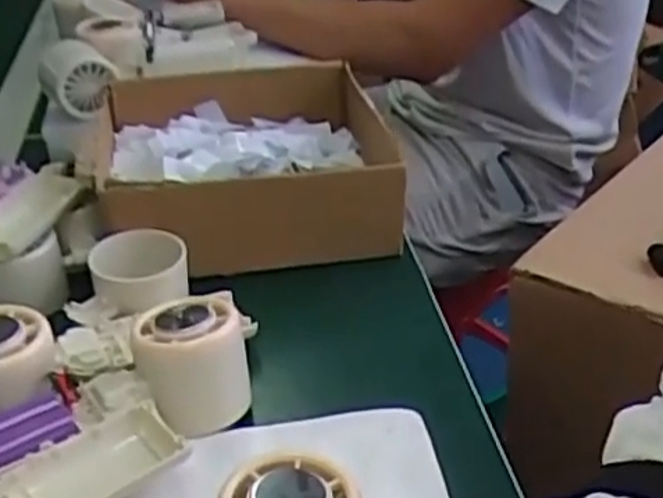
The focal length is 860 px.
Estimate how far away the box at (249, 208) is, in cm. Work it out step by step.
Endpoints: (94, 185), (400, 158)
Actual size ≈ 23.7 cm
Size in the image = √((400 − 94)² + (185 − 158)²) = 307 px
Distance from the camera = focal length × actual size ÷ size in the image = 860 × 23.7 ÷ 307 = 66.4 cm
